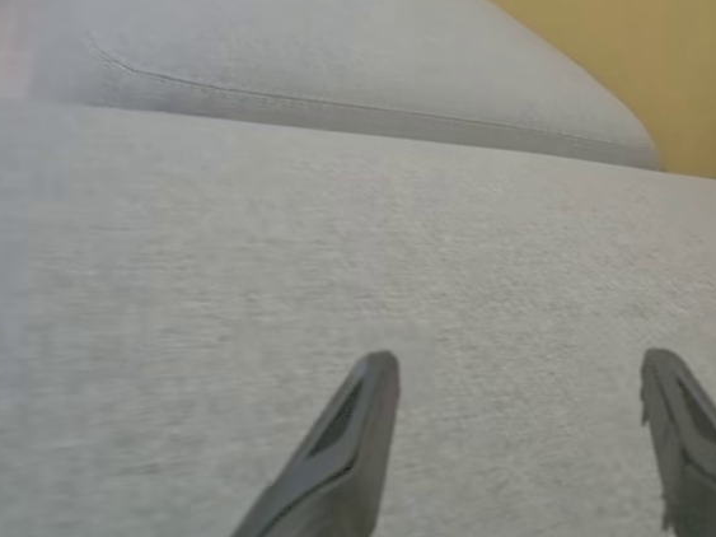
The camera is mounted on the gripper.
Question: distance camera point 69,482
[cm] Just the number.
Answer: 12.8

Question: distance camera point 101,332
[cm] Just the number.
Answer: 16.2

Question: distance camera point 84,110
[cm] Just the number.
Answer: 28.2

Question: distance camera point 122,234
[cm] Just the number.
Answer: 19.9

Question: distance camera point 365,174
[cm] Just the number.
Answer: 27.6

Question: distance camera point 244,82
[cm] Just the number.
Answer: 46.7

